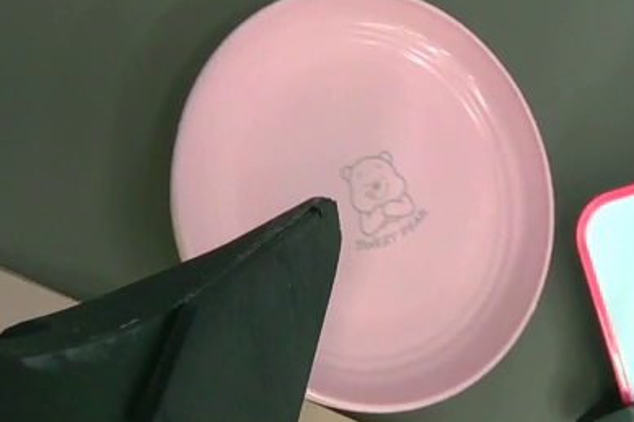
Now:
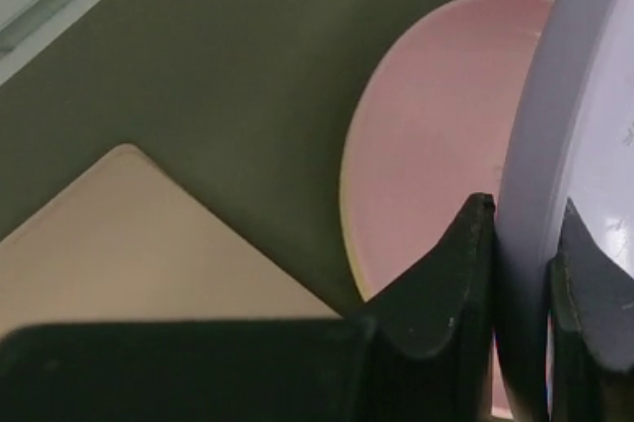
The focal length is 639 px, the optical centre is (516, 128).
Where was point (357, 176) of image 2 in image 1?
[190, 211]
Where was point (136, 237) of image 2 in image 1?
out of view
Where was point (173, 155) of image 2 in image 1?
out of view
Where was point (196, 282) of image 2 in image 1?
hidden
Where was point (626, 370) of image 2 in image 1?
on the gripper
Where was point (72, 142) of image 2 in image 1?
out of view
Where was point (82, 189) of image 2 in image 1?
out of view
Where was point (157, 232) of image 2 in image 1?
out of view
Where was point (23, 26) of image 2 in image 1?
out of view
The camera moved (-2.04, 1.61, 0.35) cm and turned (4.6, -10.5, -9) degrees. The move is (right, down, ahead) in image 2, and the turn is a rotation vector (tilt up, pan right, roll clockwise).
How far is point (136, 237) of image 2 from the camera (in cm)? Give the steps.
In image 1: out of view, so can't triangulate
Estimated depth ≈ 23.6 cm
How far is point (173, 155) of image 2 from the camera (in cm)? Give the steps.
In image 1: out of view, so can't triangulate
Estimated depth ≈ 25.2 cm
